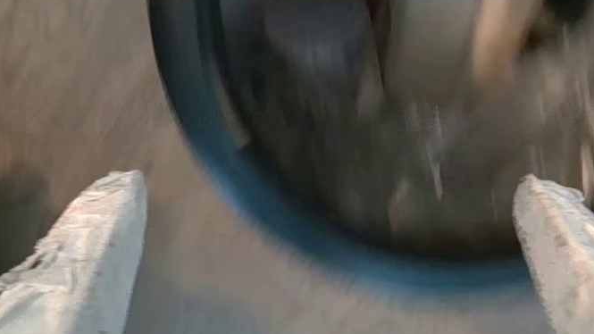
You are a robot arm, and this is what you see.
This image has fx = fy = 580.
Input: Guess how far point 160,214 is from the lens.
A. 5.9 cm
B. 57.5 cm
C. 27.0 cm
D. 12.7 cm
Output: B. 57.5 cm
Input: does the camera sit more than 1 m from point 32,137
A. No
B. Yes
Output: A. No
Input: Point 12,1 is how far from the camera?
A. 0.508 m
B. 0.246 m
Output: A. 0.508 m
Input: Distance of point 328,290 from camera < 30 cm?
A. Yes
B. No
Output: B. No
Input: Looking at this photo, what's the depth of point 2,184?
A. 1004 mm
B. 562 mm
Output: B. 562 mm
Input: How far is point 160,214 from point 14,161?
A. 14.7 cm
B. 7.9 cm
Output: A. 14.7 cm
